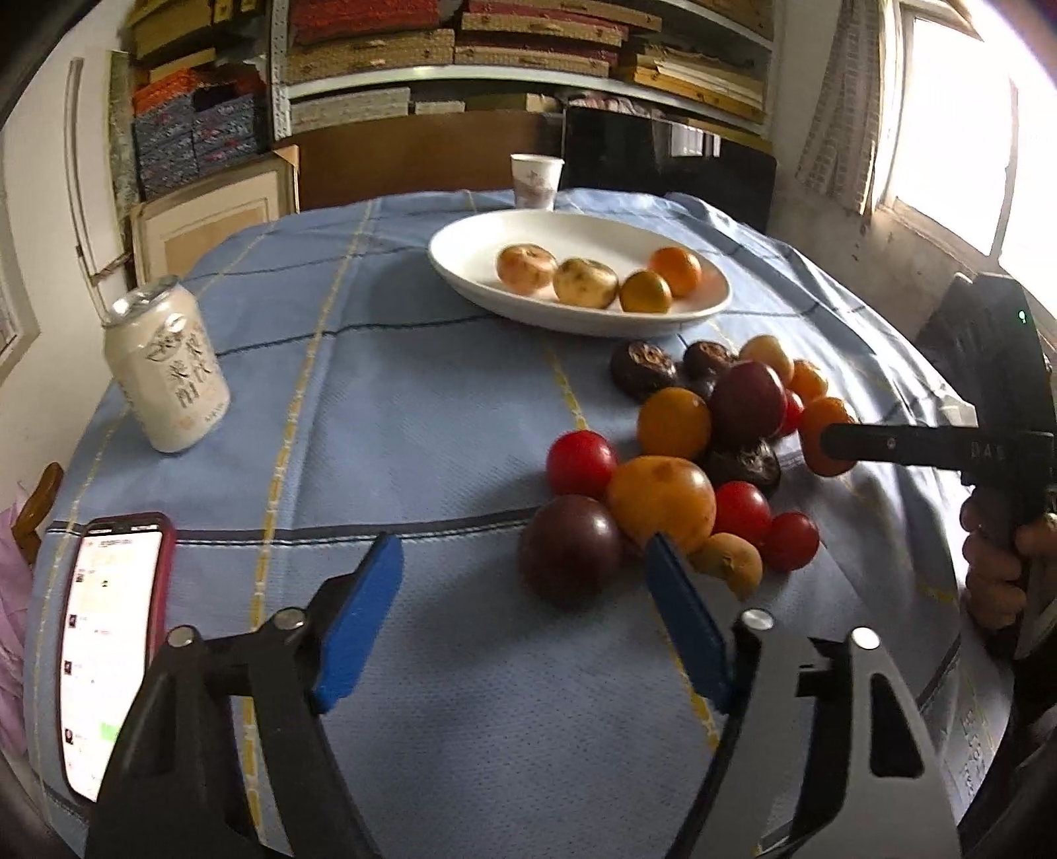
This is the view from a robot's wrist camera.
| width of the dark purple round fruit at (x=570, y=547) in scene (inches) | 1.5 |
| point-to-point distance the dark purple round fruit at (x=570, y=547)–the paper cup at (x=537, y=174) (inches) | 20.0 |
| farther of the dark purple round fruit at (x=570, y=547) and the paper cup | paper cup |
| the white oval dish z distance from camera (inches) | 13.2 |
